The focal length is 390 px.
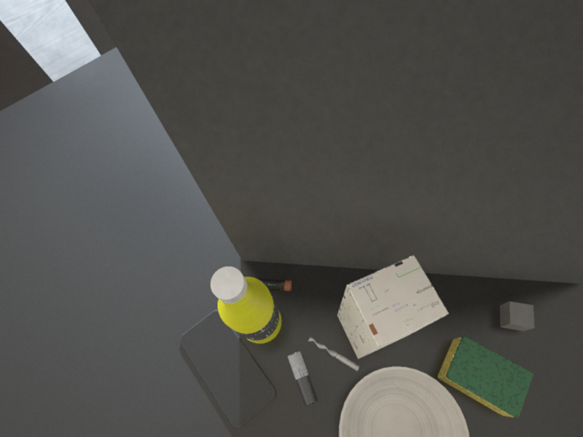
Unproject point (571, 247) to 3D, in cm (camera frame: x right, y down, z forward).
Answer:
(31.2, 3.2, 43.0)

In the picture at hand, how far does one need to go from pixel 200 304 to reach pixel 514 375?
0.42 metres

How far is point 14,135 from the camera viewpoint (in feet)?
2.34

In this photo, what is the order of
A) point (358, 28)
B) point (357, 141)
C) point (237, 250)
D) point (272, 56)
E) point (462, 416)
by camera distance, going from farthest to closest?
1. point (237, 250)
2. point (462, 416)
3. point (357, 141)
4. point (272, 56)
5. point (358, 28)

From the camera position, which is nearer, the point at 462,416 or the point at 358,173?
the point at 358,173

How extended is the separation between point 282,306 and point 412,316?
235 mm

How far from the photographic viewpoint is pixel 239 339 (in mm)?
540

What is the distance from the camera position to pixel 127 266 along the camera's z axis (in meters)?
0.60

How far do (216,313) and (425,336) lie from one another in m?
0.30

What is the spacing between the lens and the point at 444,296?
0.56m

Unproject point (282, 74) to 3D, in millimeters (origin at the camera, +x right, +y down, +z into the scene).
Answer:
(-5, -85, 227)

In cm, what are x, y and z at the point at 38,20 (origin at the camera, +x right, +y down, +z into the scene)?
(-80.8, -63.3, 123.6)

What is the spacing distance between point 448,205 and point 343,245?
159 mm

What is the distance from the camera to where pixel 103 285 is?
59.0 cm

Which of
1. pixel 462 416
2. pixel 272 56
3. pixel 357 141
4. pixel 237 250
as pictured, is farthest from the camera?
pixel 237 250

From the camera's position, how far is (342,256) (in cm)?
53.0

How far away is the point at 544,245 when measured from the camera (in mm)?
431

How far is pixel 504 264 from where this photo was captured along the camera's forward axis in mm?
502

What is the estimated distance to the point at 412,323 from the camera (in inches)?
14.39

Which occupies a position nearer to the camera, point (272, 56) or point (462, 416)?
point (272, 56)

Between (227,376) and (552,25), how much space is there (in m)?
0.50

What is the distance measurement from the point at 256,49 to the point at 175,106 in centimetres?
8.1

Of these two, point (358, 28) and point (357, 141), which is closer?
point (358, 28)
